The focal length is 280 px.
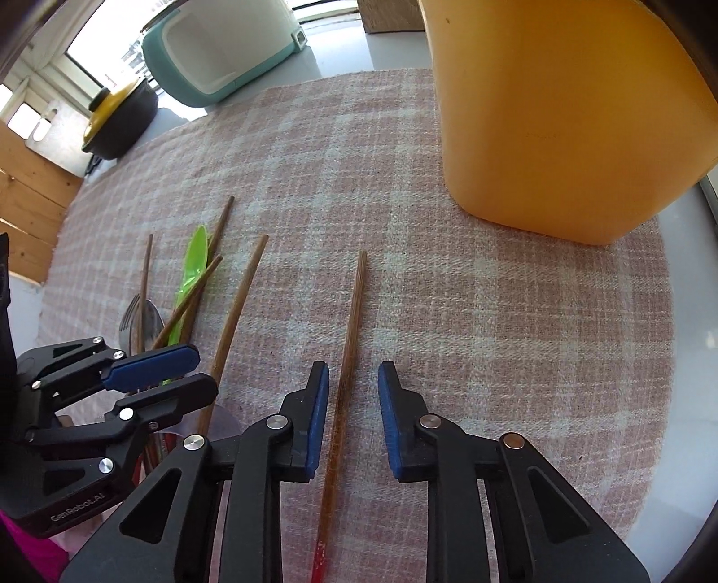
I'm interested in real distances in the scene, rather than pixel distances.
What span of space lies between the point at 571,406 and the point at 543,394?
0.02 m

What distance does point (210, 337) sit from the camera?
0.15 metres

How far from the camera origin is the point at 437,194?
0.14 m

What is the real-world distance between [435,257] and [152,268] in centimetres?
21.7

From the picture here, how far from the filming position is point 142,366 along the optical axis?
10.7 cm

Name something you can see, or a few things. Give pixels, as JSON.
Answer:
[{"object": "yellow lid", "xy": [111, 105]}]

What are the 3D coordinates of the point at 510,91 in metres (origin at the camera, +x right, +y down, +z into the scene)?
(0.043, -0.056, 0.050)

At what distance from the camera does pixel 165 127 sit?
0.26 metres

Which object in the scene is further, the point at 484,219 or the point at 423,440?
the point at 484,219

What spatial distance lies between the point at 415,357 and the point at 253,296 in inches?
3.78

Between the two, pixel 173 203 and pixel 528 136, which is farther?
pixel 173 203

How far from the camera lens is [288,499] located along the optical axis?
0.396 ft

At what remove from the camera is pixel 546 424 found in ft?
0.33

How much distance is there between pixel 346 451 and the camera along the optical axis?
0.398 ft

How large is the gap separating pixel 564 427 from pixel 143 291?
0.29 m

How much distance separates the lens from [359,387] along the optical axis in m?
0.13

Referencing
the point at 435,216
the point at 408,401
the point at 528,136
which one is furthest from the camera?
the point at 435,216

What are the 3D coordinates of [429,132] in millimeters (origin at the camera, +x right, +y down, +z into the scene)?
(49, -109, 153)
